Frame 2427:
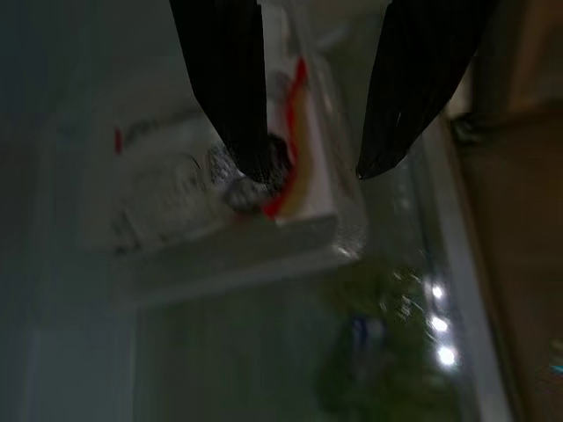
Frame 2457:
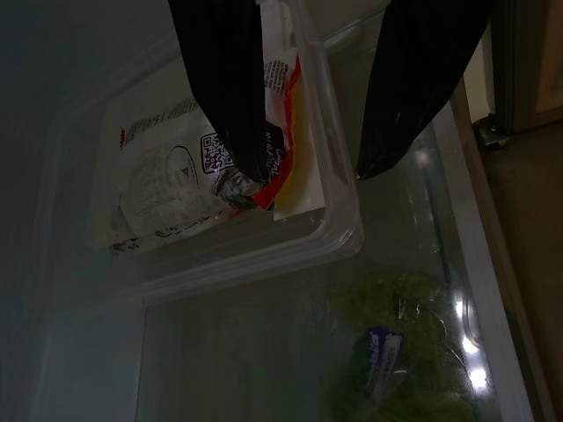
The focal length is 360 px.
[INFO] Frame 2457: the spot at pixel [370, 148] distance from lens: 3.6 inches
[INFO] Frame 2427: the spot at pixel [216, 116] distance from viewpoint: 3.3 inches
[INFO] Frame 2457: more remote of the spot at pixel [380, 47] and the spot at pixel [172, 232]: the spot at pixel [172, 232]
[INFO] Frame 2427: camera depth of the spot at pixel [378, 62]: 3.2 inches
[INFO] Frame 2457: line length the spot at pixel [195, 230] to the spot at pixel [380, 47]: 6.1 inches
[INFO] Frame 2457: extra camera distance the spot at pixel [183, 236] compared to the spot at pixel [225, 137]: 4.9 inches
